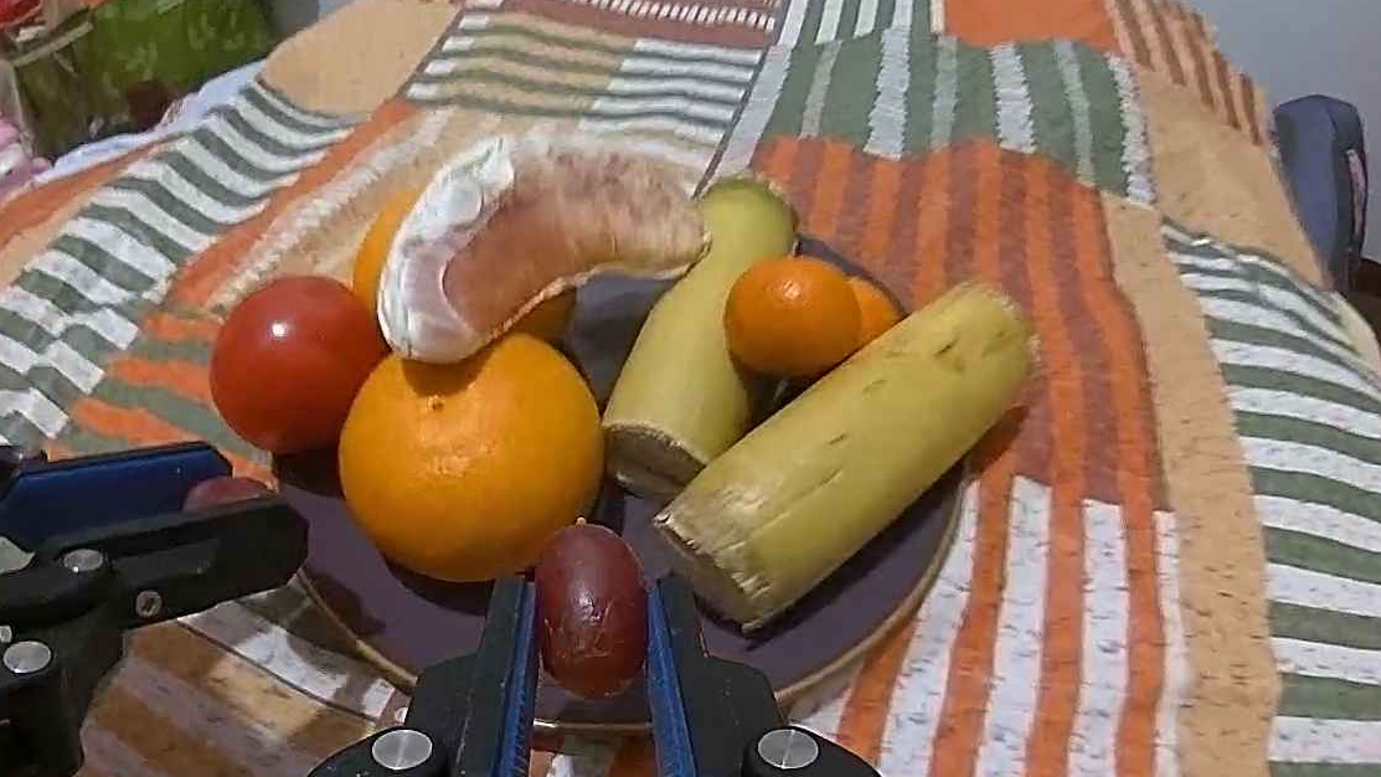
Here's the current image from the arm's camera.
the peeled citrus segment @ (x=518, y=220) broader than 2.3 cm yep
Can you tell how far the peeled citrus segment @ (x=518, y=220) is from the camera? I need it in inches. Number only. 7.2
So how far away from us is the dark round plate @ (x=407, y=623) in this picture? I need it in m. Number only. 0.176
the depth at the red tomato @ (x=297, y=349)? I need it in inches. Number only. 7.2
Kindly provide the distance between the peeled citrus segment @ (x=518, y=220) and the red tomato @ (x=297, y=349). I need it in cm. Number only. 6.4
